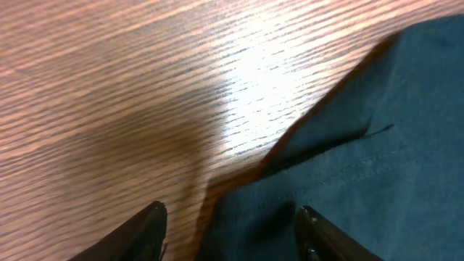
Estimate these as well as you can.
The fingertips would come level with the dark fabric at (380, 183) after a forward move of 3.9 cm.
